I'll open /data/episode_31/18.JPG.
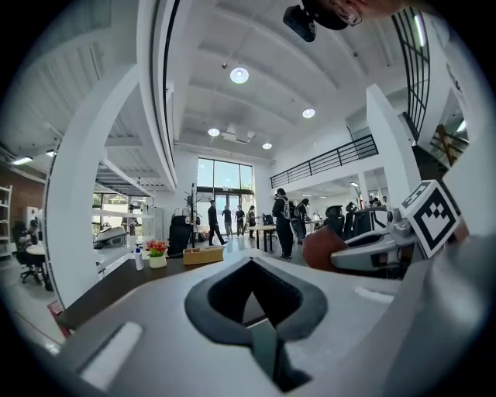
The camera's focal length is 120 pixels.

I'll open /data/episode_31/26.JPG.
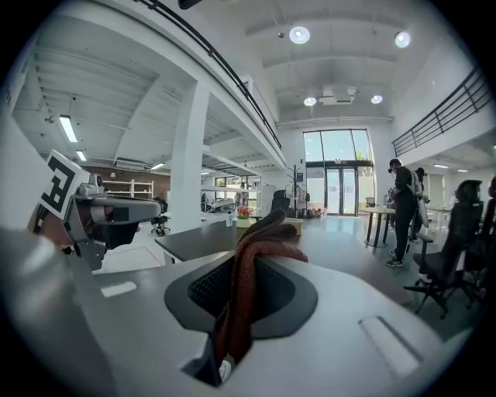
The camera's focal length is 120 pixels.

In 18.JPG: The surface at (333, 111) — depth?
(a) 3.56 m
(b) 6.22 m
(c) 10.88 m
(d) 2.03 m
a
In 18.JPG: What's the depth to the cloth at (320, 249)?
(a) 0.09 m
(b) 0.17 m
b
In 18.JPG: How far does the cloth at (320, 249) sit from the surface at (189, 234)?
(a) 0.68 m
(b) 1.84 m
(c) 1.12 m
b
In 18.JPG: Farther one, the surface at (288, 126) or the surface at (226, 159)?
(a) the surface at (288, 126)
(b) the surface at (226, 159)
b
